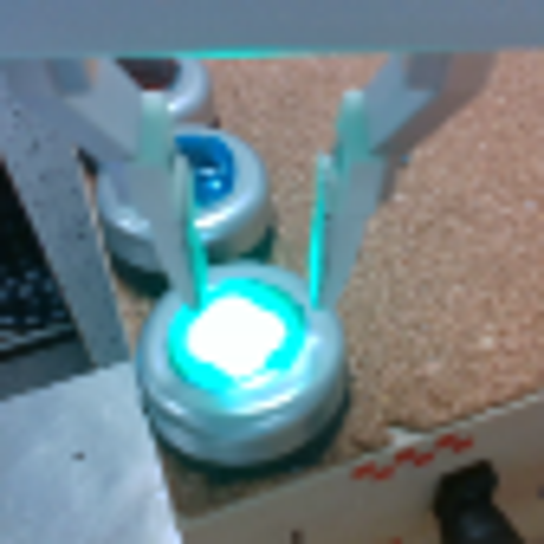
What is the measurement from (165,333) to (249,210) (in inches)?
2.55

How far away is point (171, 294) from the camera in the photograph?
0.756 ft

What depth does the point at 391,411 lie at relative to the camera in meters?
0.236

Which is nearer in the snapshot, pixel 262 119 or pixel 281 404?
pixel 281 404

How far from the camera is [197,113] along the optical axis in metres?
0.309

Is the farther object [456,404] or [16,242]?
[16,242]

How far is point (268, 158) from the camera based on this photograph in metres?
0.329

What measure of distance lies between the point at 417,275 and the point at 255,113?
13.4 centimetres

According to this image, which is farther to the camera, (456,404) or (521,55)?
(521,55)

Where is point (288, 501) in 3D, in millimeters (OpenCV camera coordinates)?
(3, 78, 232)

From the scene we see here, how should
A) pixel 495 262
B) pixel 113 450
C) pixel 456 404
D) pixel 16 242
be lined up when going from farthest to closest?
pixel 16 242
pixel 113 450
pixel 495 262
pixel 456 404

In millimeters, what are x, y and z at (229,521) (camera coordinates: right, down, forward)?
(-16, 82, 227)

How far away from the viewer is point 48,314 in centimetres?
190.8

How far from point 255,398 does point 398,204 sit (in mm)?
136

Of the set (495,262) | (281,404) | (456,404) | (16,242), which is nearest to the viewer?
(281,404)

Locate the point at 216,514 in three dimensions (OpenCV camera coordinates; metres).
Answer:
(-0.020, 0.078, 0.219)

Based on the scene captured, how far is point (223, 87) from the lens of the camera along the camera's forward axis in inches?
14.63

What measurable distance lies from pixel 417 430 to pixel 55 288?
1.859 meters

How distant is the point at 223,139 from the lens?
0.276 meters

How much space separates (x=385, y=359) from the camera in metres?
0.250

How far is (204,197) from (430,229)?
0.327 feet

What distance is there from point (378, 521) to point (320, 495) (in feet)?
0.166

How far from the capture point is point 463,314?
0.262 meters
